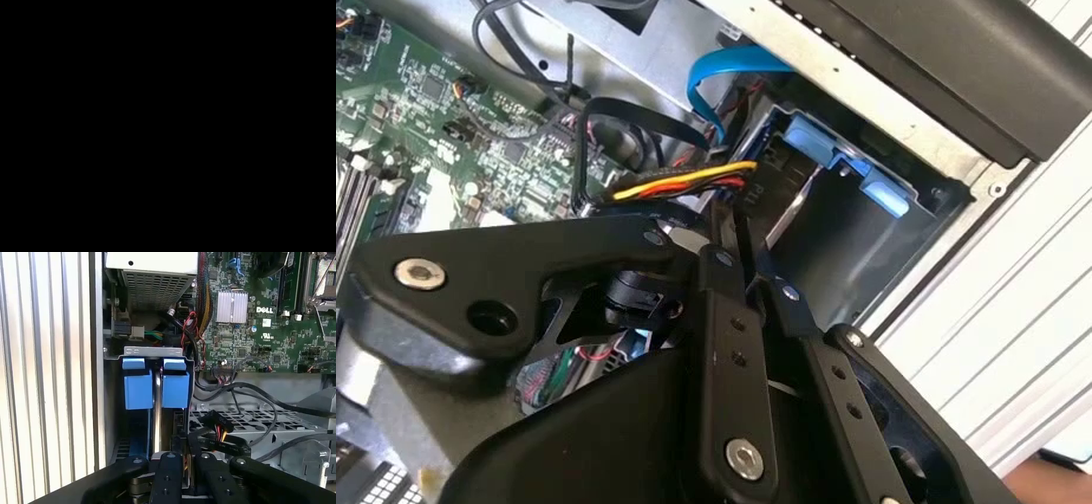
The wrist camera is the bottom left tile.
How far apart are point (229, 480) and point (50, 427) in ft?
1.01

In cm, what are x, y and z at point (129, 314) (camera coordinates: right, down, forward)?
(-3.8, -6.5, 20.2)

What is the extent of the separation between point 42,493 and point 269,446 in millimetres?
347

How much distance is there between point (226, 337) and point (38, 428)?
1.022 feet

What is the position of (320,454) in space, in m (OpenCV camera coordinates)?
(0.141, 0.068, 0.190)

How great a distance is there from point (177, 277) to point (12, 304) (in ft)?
0.82

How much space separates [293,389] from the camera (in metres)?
0.34

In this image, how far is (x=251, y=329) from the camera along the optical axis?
0.977ft

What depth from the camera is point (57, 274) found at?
0.28 meters

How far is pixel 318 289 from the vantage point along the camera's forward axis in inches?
11.40

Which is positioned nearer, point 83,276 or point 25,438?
point 83,276

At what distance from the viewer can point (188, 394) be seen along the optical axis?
16.7 cm

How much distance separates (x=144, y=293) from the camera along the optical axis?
0.635 feet

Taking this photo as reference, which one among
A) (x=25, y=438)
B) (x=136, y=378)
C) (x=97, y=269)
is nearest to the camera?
(x=97, y=269)

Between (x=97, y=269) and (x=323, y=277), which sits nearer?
(x=97, y=269)

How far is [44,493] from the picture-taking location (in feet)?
1.07

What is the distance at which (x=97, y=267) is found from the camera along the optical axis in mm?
132

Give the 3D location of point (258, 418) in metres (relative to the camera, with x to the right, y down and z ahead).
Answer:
(0.126, 0.053, 0.288)

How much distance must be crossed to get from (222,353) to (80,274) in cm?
22.8

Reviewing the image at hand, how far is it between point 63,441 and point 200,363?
0.793 ft

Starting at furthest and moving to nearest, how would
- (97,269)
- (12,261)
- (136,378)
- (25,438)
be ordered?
(25,438), (12,261), (136,378), (97,269)

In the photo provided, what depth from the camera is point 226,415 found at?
0.30 meters
